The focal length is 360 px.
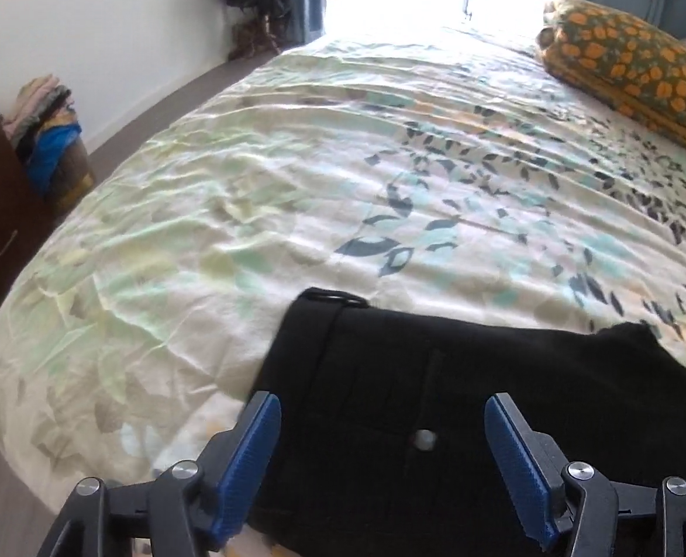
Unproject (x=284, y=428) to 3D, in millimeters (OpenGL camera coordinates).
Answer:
(-35, -85, -193)

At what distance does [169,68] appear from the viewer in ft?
5.486

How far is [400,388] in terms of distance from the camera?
0.663 feet

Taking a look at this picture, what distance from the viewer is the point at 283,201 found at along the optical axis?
0.394 meters

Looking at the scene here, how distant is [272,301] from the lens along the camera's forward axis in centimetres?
30.0

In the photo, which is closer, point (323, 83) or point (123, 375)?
point (123, 375)

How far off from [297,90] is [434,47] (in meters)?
0.505

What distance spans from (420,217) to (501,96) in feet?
1.539

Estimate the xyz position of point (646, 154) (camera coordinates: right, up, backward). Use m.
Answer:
(0.685, 0.308, -0.578)

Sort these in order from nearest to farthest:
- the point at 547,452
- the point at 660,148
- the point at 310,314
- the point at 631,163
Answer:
the point at 547,452, the point at 310,314, the point at 631,163, the point at 660,148

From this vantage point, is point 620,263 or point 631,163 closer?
point 620,263

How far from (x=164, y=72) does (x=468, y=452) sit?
224.7 cm

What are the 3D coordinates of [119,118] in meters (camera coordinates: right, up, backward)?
(-1.190, 0.848, -1.497)

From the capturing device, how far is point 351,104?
1.799ft

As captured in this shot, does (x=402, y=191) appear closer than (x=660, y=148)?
Yes

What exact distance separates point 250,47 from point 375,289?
248.9 centimetres

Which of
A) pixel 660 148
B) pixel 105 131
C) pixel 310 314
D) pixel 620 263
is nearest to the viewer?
pixel 310 314

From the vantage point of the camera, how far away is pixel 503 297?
30.1 cm

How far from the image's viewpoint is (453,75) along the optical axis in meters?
0.679

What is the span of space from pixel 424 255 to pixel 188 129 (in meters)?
0.434

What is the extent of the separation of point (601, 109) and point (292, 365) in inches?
39.01

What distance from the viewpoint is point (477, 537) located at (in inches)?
6.04

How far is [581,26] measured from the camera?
1.907ft
